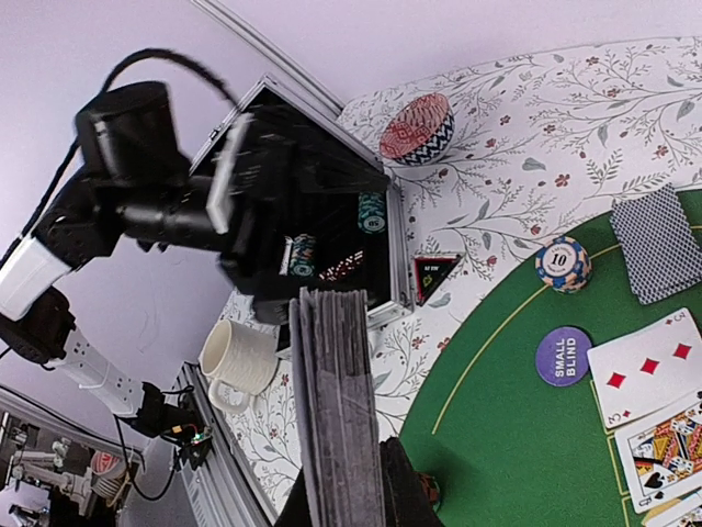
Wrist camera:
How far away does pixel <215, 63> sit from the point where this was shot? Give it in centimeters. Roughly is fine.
~73 centimeters
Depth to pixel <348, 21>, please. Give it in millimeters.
~589 millimeters
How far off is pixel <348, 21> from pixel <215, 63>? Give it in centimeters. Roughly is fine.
~33 centimeters
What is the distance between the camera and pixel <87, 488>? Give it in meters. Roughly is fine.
~0.99 meters
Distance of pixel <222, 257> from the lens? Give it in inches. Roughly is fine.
~9 inches
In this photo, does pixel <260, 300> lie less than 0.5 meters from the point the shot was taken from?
Yes
